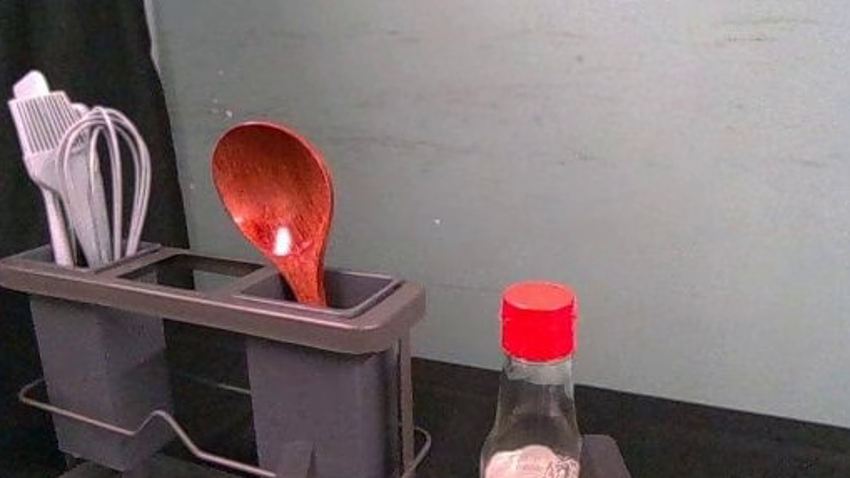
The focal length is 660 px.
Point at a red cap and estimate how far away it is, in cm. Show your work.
Pixel: (535, 308)
Edge pixels: (538, 281), (538, 361)
Size in pixels = 361 - 281 = 80 px
Real size ≈ 3.3 cm
Depth = focal length · real size / size in pixels = 660 · 3.3 / 80 = 27.2 cm
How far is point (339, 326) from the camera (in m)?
0.27
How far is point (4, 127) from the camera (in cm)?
86.3
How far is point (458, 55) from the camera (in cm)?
81.1
